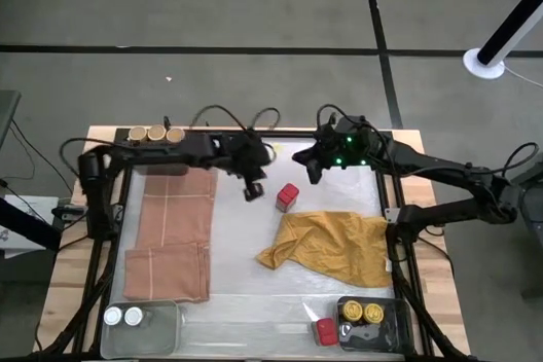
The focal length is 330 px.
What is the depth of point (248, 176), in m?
0.890
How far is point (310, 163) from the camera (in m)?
0.789
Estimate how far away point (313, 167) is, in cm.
78.1
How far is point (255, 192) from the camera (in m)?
0.854
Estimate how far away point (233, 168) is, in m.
0.839
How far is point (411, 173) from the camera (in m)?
0.735
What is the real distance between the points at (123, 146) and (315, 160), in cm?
43.8
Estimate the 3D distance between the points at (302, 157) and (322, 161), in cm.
5.6
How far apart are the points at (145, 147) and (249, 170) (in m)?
0.275
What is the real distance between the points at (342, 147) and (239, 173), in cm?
27.1
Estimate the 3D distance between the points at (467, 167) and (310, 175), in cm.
32.8
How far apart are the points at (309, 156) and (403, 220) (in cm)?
33.2
